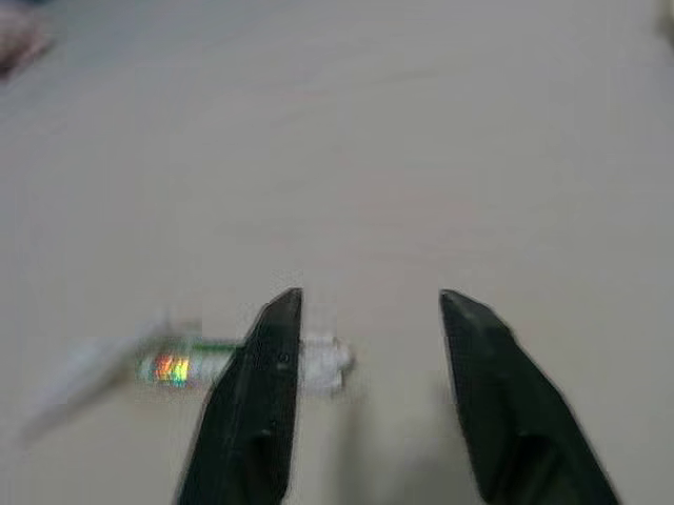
Question: Estimate depth: pixel (258, 436).
Answer: About 6.5 cm

Question: Need depth of pixel (36, 63) from the camera.
Answer: About 89.0 cm

Question: Pixel (531, 469) and pixel (78, 377): how much farther off is the second one?
Answer: About 18.0 cm

Question: How much further from the lens than pixel (546, 379) is pixel (106, 396)?
Answer: About 16.1 cm

Question: Using depth, how far is pixel (78, 377) from pixel (552, 406)?
Answer: About 26.6 cm

Question: For this image, determine the depth of pixel (552, 406).
Answer: About 6.9 cm

Question: How distant is pixel (106, 396) from pixel (258, 436)?
Answer: About 21.6 cm

